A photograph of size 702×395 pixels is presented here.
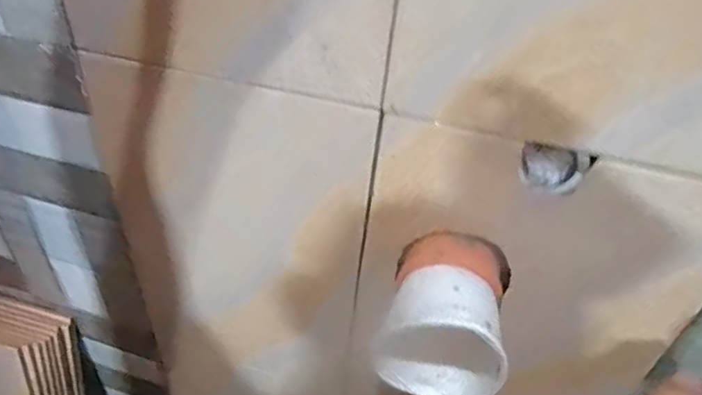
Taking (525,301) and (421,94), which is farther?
(525,301)

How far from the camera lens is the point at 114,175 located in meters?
0.39

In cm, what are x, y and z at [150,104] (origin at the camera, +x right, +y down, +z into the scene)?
(-12.9, -5.9, 33.8)

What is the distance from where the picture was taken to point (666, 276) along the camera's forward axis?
0.31 metres

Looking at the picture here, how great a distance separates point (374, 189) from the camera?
1.083 feet

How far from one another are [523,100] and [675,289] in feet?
0.49

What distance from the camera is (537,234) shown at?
31.8 cm

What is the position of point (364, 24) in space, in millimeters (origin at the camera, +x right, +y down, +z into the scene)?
(6, -85, 271)

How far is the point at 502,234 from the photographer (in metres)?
0.33

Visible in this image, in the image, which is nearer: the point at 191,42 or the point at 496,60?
the point at 496,60

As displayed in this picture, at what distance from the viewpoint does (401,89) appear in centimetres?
28.7

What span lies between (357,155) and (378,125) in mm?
26

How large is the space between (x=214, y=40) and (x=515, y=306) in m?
0.25

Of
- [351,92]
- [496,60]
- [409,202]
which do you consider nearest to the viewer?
[496,60]

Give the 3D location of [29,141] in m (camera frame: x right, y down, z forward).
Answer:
(-0.245, -0.042, 0.394)

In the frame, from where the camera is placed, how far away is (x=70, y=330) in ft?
1.76

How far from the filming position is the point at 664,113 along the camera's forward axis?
258 mm

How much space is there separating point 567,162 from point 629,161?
0.095 ft

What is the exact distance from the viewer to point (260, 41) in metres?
0.29

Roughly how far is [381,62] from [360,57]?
0.01 meters

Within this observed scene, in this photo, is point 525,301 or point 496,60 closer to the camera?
point 496,60

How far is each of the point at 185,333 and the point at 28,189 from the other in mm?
188

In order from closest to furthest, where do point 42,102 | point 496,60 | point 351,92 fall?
point 496,60 → point 351,92 → point 42,102
